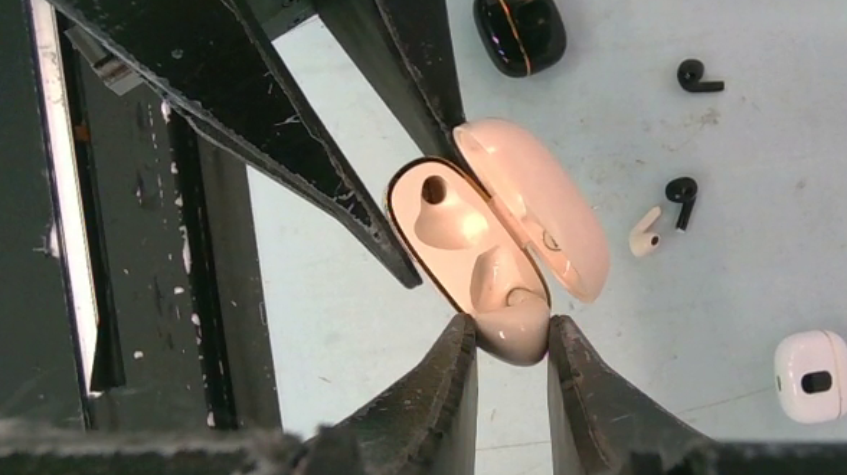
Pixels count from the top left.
Input: Ignore everything else; how wide is the lid located at (553,226)? Roughly is fine.
Output: 2 cm
Input: Let me know the length of the lid located at (553,226). Roughly is fine.
Output: 5 cm
Input: The beige charging case is how far from the camera? Roughly is fine.
Output: 15 cm
Input: which is deeper the lid located at (553,226) or the beige earbud located at (643,238)
Output: The beige earbud
